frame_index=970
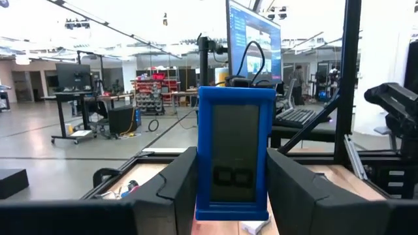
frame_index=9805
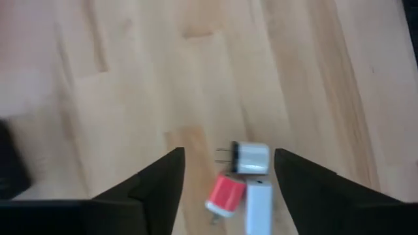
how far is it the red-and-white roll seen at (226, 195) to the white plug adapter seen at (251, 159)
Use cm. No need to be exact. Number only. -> 5
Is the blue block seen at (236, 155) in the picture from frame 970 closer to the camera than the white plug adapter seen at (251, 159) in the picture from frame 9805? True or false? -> true
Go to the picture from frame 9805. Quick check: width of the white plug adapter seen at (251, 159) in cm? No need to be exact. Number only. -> 4
